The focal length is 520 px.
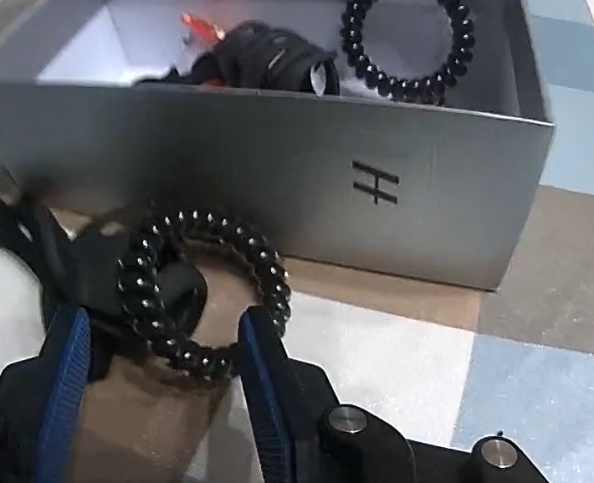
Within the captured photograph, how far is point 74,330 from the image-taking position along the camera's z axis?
0.094 meters

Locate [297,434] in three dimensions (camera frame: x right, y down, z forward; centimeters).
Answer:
(0.1, 3.0, 7.8)

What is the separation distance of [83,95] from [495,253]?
12.5cm

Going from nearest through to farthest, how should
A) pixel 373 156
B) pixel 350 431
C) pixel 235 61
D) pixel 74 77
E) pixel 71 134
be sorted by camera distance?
pixel 350 431 → pixel 373 156 → pixel 71 134 → pixel 235 61 → pixel 74 77

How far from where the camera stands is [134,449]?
0.132m

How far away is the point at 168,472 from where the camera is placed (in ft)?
0.420

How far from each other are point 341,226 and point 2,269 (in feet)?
0.417

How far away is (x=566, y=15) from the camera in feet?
0.792

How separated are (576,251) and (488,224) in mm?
52

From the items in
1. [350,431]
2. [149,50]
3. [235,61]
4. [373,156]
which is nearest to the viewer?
[350,431]

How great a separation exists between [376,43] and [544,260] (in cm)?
10.7

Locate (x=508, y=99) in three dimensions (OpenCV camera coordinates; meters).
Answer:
(0.072, -0.044, 0.157)

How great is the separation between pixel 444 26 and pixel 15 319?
19.6 centimetres

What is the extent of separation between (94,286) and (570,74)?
222 mm

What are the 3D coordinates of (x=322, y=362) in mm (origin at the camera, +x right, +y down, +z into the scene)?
(8, 34, 146)

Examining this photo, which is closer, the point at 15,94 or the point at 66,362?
the point at 66,362

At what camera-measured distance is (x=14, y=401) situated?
7.2 cm

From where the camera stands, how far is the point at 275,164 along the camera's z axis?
13.5 cm

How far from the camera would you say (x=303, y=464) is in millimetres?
73

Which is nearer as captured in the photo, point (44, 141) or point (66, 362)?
point (66, 362)

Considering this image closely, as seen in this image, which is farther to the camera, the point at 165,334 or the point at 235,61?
the point at 235,61

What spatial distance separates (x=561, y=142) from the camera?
7.35 inches

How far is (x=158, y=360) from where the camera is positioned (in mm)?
149
